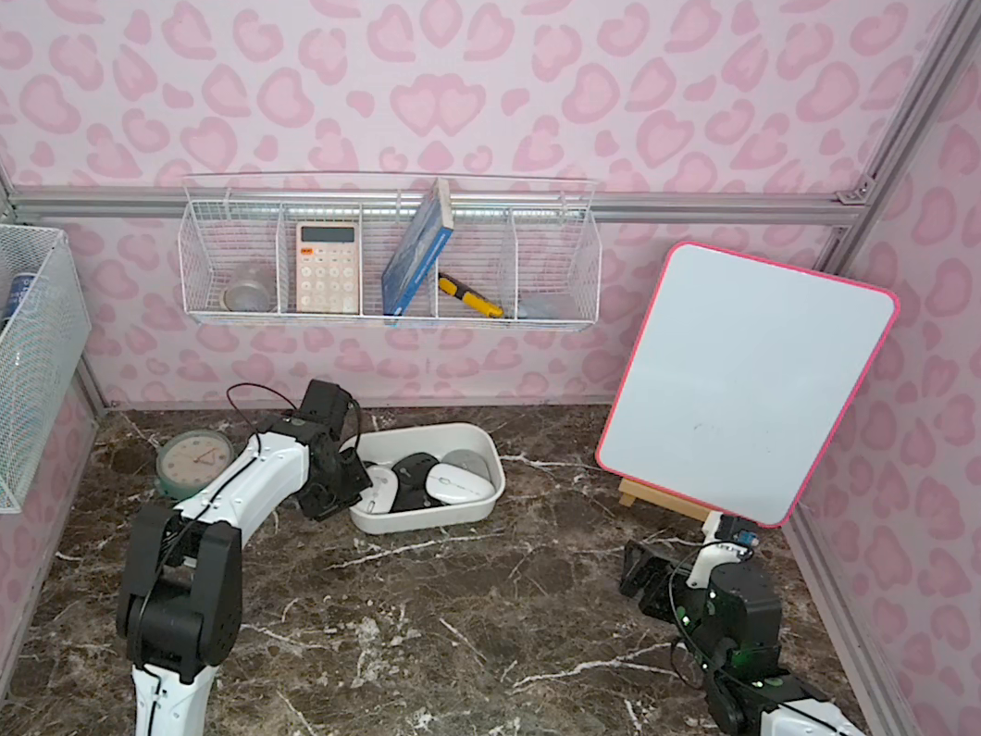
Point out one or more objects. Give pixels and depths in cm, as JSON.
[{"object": "clear tape roll", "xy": [242, 295], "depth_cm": 99.6}, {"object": "blue can in basket", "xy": [19, 281], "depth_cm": 89.5}, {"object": "yellow utility knife", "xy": [468, 297], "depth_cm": 99.1}, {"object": "pink calculator", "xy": [327, 251], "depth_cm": 96.2}, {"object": "blue book", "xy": [419, 249], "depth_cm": 90.7}]
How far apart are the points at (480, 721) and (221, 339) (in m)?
0.729
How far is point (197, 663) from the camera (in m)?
0.587
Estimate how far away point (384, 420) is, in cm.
121.7
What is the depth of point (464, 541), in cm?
104.8
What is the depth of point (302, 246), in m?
0.963
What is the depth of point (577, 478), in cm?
112.5
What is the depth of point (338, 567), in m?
1.028
